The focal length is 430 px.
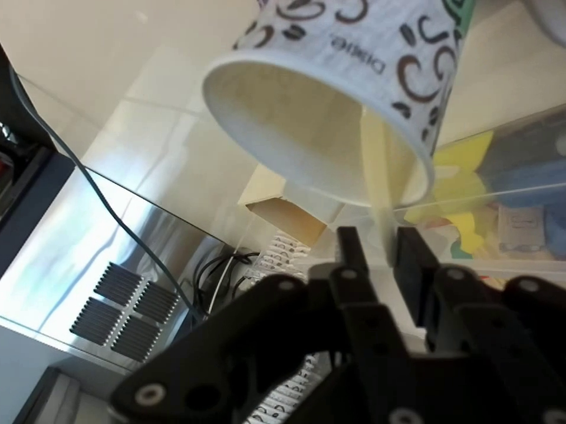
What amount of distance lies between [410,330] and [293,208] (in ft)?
0.625

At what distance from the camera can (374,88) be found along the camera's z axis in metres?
0.115

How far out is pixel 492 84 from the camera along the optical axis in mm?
244

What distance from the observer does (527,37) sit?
205 millimetres

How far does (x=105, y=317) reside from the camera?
3.915 ft

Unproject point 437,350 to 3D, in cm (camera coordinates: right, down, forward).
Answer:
(4.5, 4.0, 12.5)

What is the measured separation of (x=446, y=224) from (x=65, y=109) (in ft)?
2.198

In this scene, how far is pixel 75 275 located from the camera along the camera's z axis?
118.7 centimetres

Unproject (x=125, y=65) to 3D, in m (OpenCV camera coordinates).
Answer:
(-0.165, -0.154, 0.461)

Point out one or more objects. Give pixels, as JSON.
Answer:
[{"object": "white knife", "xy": [375, 153]}]

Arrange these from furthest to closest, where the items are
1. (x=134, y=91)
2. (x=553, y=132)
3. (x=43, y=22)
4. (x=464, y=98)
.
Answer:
(x=134, y=91), (x=43, y=22), (x=464, y=98), (x=553, y=132)

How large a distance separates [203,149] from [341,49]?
508 mm

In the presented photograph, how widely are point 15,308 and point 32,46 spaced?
827 millimetres

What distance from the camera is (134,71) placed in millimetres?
464

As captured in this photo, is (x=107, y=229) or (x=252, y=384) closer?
(x=252, y=384)

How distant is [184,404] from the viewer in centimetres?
8.2

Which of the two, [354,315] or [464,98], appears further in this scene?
[464,98]

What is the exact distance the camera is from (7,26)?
20.23 inches
